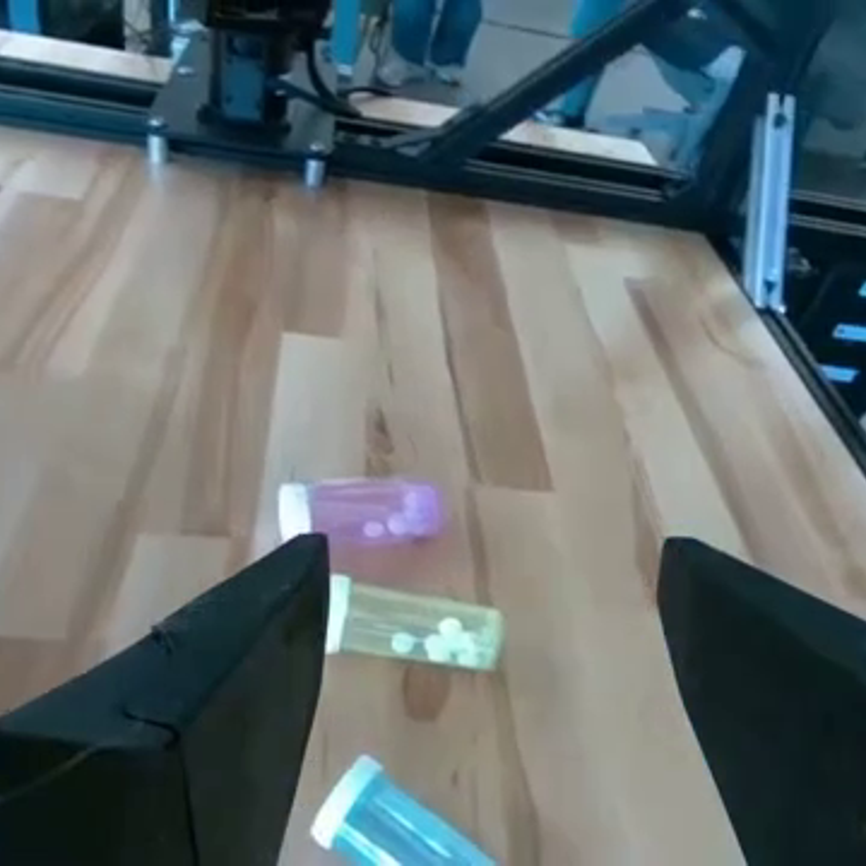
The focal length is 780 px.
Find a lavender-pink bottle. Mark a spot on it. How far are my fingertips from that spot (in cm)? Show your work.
Where the fingertips would meet: pixel (510, 575), depth ≈ 11.0 cm
Lavender-pink bottle: pixel (371, 513), depth ≈ 31.1 cm
Ahead = object depth - fingertip depth = 31.1 - 11.0 = 20.1 cm
Right of the fingertips ≈ -3.7 cm
Down from the fingertips ≈ 1.0 cm
Total distance = √(ahead² + right² + down²) = √(20.1² + (-3.7)² + 1.0²) = 20.5 cm
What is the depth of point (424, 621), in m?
0.278
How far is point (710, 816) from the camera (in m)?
0.255
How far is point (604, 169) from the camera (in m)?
0.620
